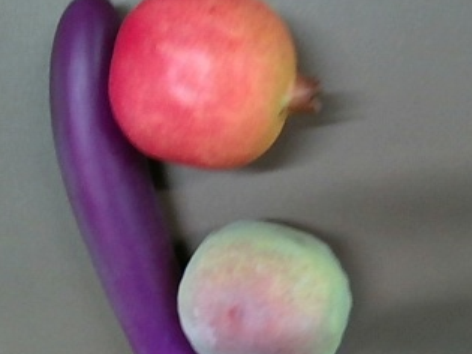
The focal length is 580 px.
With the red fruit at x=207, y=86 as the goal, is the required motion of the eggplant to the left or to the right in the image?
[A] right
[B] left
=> [A]
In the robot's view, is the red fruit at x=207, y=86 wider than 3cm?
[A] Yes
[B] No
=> [A]
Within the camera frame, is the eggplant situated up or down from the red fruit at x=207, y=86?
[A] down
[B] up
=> [A]
